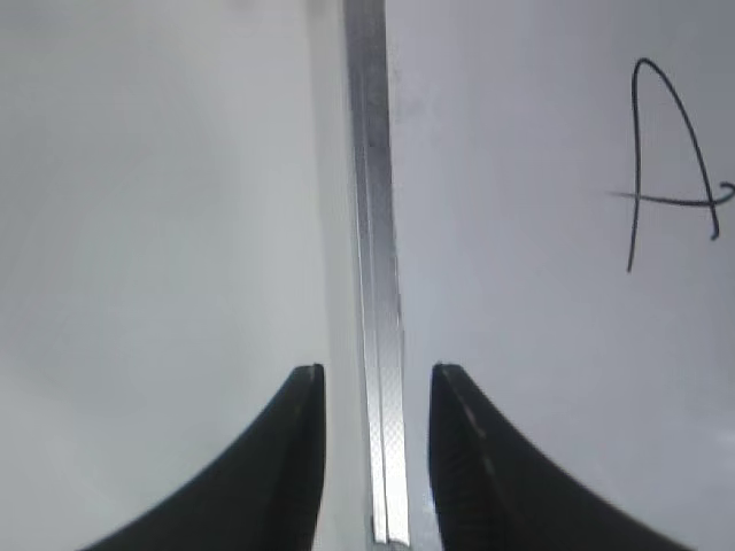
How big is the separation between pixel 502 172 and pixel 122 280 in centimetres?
19.2

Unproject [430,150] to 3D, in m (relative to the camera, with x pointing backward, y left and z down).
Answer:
(-0.270, -0.030, -0.051)

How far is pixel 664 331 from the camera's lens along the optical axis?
11.26 inches

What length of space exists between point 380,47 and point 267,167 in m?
0.077

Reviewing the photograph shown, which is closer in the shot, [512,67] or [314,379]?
[314,379]

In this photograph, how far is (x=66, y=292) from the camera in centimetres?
27.7

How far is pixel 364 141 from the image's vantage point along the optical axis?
26.9cm

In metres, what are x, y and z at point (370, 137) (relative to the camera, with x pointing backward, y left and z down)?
(-0.268, -0.001, -0.057)

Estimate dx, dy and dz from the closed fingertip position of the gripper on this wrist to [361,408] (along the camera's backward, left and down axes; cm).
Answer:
(-17.0, 0.6, 4.2)

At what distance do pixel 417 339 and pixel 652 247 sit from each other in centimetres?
12.4

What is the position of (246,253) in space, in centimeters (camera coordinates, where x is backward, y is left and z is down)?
(-27.6, 5.9, -0.2)

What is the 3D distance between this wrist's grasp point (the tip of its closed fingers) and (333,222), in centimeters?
16.5

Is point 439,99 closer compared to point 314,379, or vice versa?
point 314,379

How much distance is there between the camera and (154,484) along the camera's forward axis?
29.4cm

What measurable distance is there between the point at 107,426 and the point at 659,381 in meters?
0.281

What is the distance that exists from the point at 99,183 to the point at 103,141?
0.020 m

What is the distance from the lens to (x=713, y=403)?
293 mm

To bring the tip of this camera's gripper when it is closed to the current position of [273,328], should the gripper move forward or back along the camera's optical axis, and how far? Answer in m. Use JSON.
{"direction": "forward", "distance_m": 0.162}

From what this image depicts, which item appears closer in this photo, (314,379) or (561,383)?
(314,379)

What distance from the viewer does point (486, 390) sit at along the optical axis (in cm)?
28.9

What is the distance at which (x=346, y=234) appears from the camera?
0.276 m

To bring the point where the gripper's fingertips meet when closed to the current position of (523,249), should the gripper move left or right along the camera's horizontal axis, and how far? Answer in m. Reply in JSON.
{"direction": "right", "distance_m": 0.074}

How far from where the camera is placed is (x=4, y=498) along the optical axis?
0.293 meters

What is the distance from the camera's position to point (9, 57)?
26.0 cm

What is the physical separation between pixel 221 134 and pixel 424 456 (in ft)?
0.625
